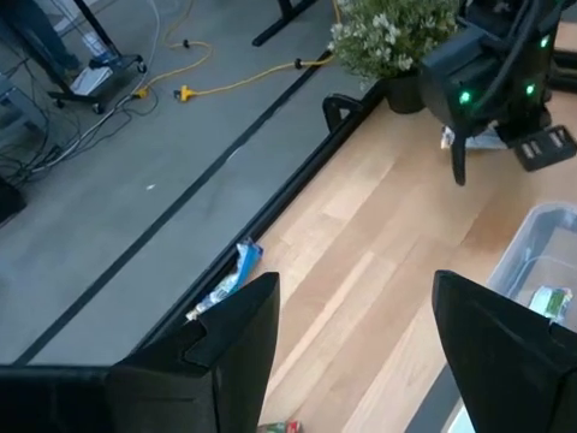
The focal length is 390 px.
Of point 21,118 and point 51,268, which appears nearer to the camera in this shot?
point 51,268

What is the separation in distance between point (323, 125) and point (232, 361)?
2.104 m

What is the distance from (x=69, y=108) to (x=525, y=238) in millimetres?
3597

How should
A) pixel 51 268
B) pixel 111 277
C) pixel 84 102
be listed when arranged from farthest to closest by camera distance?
pixel 84 102 → pixel 51 268 → pixel 111 277

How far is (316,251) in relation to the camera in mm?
518

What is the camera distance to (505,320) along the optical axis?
2.84 inches

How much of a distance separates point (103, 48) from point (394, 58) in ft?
11.612

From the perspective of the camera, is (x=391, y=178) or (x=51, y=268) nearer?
(x=391, y=178)

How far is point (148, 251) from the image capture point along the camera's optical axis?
1.877 meters

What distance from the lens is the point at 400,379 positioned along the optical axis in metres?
0.386

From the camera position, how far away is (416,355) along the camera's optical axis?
15.59 inches

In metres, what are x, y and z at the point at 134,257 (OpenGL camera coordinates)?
(-0.730, -0.198, -1.881)

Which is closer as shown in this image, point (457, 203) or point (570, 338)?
point (570, 338)

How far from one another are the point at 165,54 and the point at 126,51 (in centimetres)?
57.9

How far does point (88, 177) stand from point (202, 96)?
91.4cm

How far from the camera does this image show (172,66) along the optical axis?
323.7 centimetres

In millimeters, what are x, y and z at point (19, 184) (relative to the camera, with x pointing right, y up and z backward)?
(-1782, 211, -2663)

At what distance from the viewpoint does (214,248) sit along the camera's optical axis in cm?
176.0

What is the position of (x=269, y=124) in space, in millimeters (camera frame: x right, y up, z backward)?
(-105, 533, -2274)

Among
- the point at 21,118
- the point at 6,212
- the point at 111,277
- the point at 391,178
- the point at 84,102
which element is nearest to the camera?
the point at 391,178

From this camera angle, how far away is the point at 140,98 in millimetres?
3041

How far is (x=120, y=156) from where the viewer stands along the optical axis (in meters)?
2.541

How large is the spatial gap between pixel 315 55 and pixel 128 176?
1451 mm
